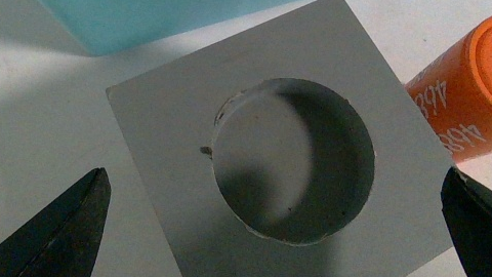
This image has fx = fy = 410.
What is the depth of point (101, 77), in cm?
21.4
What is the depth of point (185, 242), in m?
0.11
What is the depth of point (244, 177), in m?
0.13
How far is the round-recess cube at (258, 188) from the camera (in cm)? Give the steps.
Actual size ≈ 8.8 cm
Edges: (163, 229), (425, 119)
Size in pixels = √((425 - 163)² + (229 - 119)²) = 284 px
Depth = focal length × actual size / size in pixels = 410 × 8.8 / 284 = 12.7 cm
